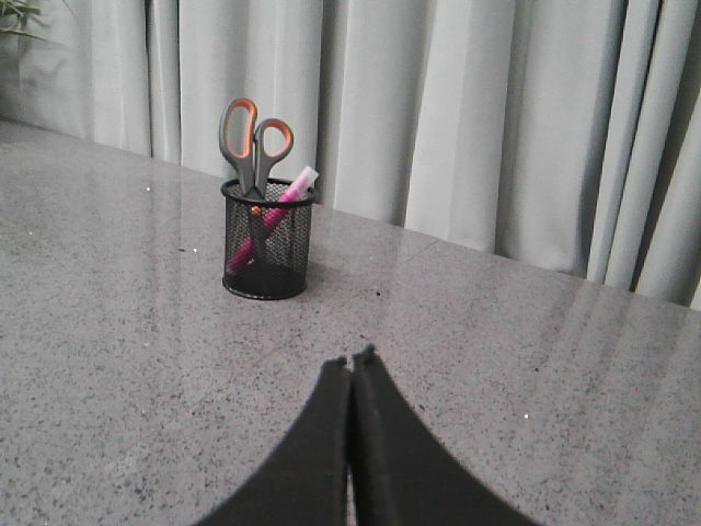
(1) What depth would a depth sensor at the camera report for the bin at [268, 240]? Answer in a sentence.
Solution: The camera is separated from the bin at [268, 240] by 19.3 inches.
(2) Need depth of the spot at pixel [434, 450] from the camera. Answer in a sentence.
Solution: The range from the camera to the spot at pixel [434, 450] is 3.0 inches.
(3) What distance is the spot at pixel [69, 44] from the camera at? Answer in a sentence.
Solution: The depth at the spot at pixel [69, 44] is 39.8 inches.
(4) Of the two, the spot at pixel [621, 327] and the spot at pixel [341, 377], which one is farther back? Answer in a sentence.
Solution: Of the spot at pixel [621, 327] and the spot at pixel [341, 377], the one farther from the camera is the spot at pixel [621, 327].
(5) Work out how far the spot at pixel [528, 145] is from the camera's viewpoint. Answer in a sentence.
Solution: The spot at pixel [528, 145] has a depth from the camera of 26.7 inches.
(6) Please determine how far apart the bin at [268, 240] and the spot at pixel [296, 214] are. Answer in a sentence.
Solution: Between the bin at [268, 240] and the spot at pixel [296, 214], the distance is 1.4 inches.
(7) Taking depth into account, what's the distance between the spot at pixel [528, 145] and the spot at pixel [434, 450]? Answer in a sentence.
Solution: Measured point to point, the spot at pixel [528, 145] and the spot at pixel [434, 450] are 25.8 inches apart.
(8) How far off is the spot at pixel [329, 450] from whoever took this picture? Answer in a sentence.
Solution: The spot at pixel [329, 450] appears at a camera distance of 3.0 inches.
